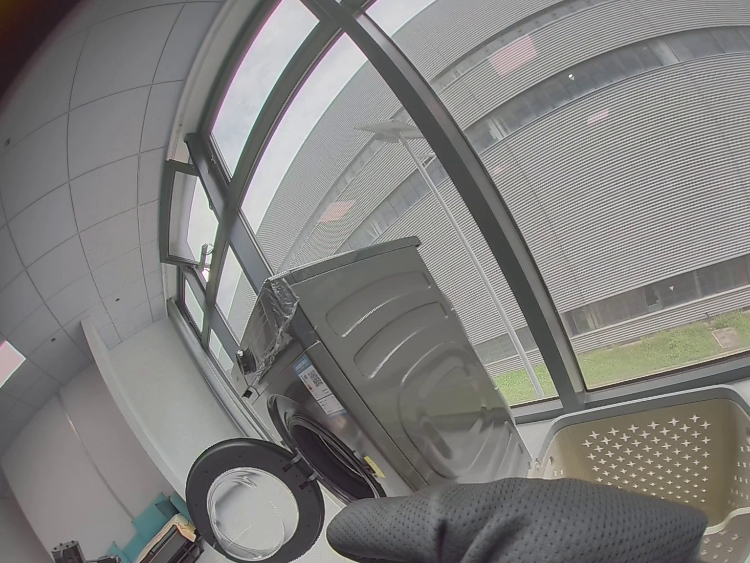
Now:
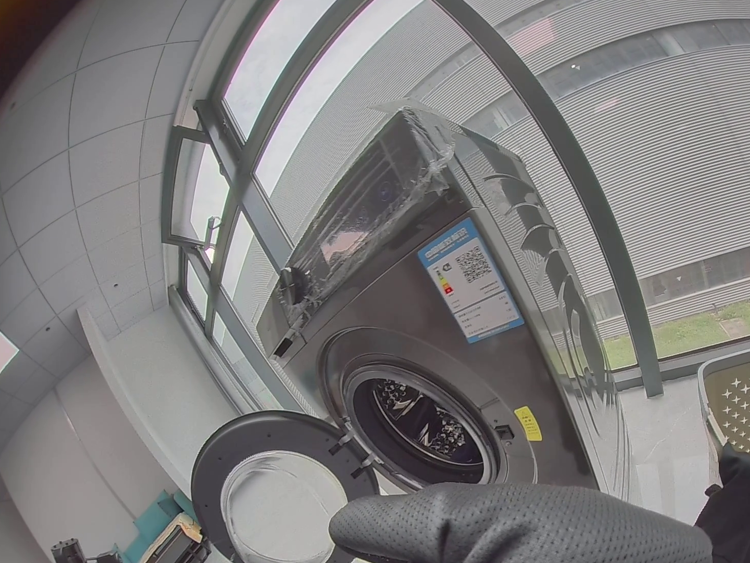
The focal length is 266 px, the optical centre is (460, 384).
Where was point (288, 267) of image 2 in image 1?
[239, 351]
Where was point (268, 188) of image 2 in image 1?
[254, 222]
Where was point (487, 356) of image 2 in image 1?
[339, 425]
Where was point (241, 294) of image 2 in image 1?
[234, 314]
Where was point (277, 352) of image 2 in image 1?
[245, 395]
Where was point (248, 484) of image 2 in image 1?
[231, 493]
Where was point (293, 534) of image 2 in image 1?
[258, 528]
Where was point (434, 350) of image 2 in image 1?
[318, 416]
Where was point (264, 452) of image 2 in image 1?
[237, 468]
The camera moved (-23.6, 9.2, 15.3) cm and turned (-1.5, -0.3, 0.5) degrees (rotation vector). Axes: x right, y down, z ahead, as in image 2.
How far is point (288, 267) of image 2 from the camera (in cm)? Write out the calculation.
In image 1: (239, 351)
Lens distortion: too large to triangulate
Estimated depth ≈ 33.7 cm
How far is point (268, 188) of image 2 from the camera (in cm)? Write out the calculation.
In image 1: (254, 222)
Lens distortion: too large to triangulate
Estimated depth ≈ 115.6 cm
